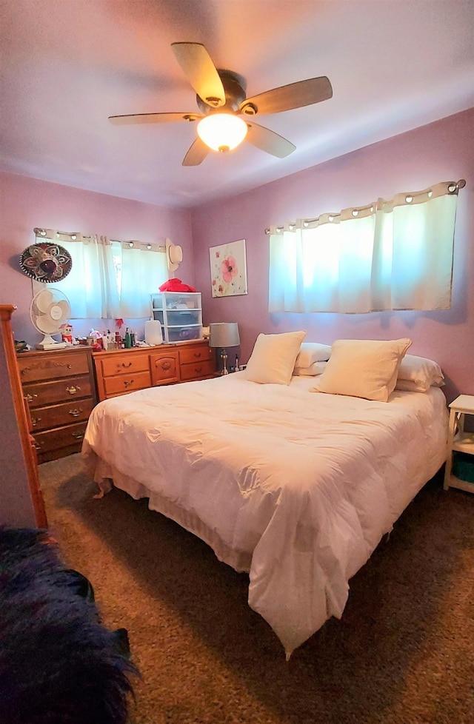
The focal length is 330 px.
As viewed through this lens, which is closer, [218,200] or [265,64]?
[265,64]

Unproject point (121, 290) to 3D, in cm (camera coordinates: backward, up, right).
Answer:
(-363, 78, -125)

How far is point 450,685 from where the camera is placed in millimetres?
1082

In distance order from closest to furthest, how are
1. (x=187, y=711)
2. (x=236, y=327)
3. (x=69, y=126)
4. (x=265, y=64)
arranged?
1. (x=187, y=711)
2. (x=265, y=64)
3. (x=69, y=126)
4. (x=236, y=327)

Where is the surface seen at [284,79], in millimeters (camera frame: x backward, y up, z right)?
(-1888, 1595, 266)

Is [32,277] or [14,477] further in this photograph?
[32,277]

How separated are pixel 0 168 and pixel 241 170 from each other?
205cm

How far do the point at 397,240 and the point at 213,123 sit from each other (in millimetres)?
1597

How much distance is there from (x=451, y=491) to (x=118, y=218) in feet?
12.7

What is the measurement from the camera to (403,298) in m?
2.56

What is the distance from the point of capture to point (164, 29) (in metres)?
1.50

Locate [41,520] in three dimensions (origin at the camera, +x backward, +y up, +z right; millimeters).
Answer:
(-1681, -799, -981)

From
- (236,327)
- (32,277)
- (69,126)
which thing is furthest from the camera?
(236,327)

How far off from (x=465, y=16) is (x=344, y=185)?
4.52 feet

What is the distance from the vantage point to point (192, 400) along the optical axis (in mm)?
2229

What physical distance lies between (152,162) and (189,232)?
149 cm

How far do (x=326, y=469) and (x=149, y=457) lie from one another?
3.10 ft

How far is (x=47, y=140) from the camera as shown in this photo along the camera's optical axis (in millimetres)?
2383

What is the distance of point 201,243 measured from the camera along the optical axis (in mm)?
4215

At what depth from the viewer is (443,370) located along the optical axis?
2498 millimetres

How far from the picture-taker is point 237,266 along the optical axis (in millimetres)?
3828

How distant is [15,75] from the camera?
5.66 feet

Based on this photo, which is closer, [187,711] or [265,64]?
[187,711]
